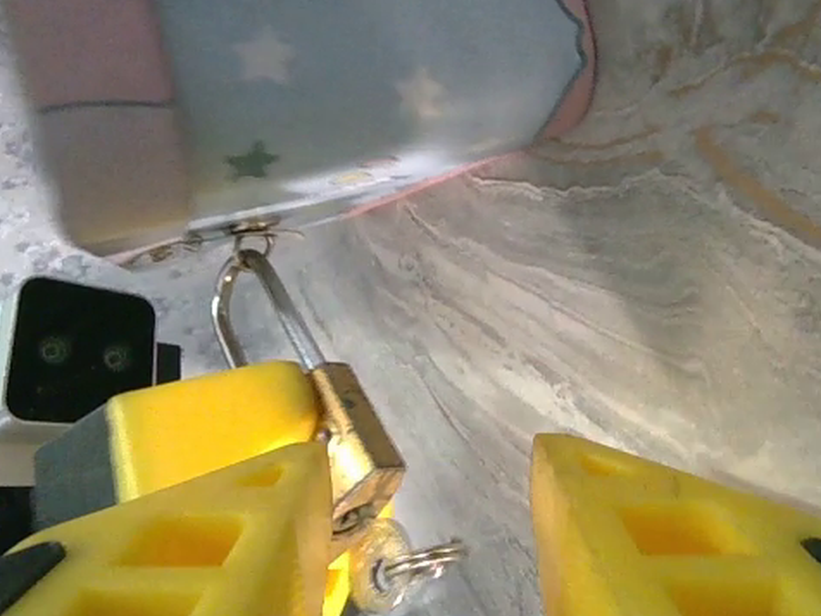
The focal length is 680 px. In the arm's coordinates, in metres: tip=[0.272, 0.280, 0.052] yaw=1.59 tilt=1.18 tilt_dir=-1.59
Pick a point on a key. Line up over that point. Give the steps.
Key: pixel (390, 566)
Where the gripper would land: (642, 406)
Error right in the picture ≈ -0.013 m
Error up in the picture ≈ -0.032 m
Picture right, in the arm's axes = (cos(yaw), sin(yaw)) = (cos(1.59), sin(1.59)) = (-0.019, 1.000)
Picture up, in the arm's axes = (-sin(yaw), cos(yaw)) = (-1.000, -0.019)
Move = error right × picture right + error up × picture up = -0.013 × (-0.019, 1.000) + (-0.032) × (-1.000, -0.019) = (0.032, -0.012) m
Goal = tip + move = (0.272, 0.280) + (0.032, -0.012) = (0.304, 0.268) m
Length of the move = √(0.032² + (-0.012)²) = 0.034 m
Lined up before the move (within 0.02 m)? 0.034 ≥ 0.02, so no
